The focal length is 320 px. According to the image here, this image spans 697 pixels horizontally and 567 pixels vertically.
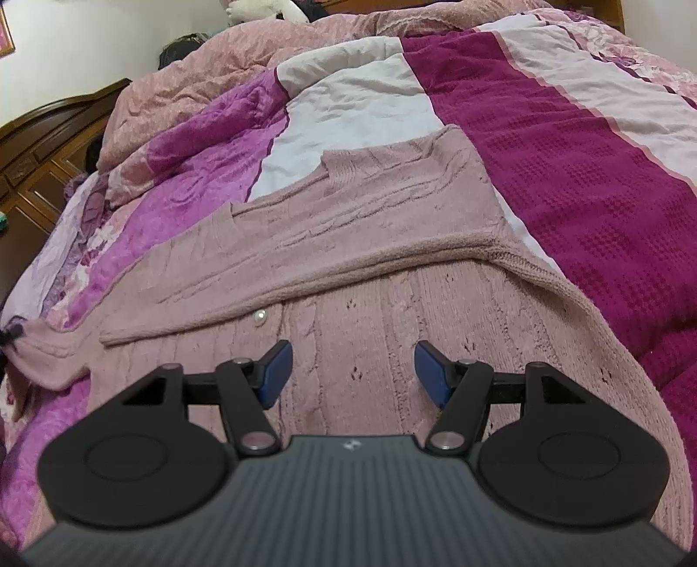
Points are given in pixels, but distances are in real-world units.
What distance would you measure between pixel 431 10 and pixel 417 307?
2.498 ft

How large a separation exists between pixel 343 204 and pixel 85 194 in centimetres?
91.1

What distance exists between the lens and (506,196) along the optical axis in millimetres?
255

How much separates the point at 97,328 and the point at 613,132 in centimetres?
68.1

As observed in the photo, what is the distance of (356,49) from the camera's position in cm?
58.3

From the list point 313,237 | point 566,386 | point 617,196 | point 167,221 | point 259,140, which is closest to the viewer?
point 566,386

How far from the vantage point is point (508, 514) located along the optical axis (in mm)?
35

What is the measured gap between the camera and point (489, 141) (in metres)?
0.313

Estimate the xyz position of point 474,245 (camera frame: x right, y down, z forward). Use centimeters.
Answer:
(8.1, -1.6, 20.8)

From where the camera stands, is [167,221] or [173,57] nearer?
[167,221]

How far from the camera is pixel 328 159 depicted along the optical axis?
1.225ft

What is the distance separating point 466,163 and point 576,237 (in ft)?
0.390

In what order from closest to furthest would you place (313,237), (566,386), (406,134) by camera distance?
(566,386), (313,237), (406,134)

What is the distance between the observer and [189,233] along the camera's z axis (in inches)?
15.93

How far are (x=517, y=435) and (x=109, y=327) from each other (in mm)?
430

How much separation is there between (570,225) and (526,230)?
0.121 feet

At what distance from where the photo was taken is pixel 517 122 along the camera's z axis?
0.315 m

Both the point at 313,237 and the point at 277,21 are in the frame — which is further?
the point at 277,21

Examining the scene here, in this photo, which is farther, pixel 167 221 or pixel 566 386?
pixel 167 221

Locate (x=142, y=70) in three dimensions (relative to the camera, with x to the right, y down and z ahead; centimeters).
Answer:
(-157.6, -148.8, 168.4)

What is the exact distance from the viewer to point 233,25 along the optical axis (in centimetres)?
188.1

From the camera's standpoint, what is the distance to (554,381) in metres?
0.073

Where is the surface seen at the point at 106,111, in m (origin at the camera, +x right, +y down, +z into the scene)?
(-1.464, -0.933, 1.323)
